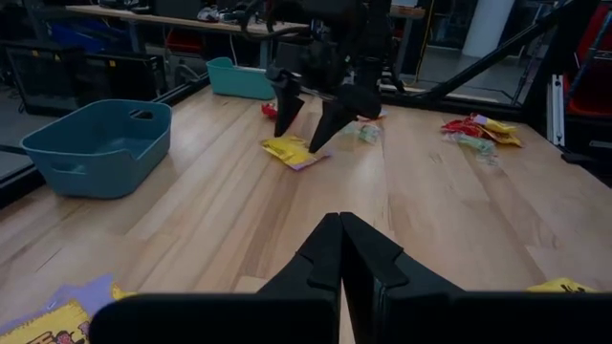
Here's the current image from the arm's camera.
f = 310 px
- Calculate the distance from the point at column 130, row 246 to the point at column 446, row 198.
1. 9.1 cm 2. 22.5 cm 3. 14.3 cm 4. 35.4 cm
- 4
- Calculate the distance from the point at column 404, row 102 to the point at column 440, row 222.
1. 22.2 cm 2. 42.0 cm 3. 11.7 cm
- 2
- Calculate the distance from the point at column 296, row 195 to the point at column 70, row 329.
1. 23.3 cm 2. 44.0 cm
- 1
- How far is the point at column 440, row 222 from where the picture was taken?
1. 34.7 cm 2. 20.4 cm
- 1
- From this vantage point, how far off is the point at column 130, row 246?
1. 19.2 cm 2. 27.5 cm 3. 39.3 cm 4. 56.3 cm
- 2
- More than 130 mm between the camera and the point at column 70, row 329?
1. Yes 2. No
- 1
